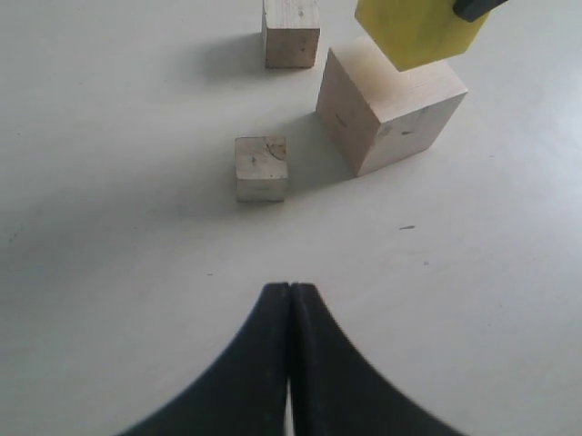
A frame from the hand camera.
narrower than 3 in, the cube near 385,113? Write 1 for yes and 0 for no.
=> 0
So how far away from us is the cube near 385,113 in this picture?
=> 12.7 in.
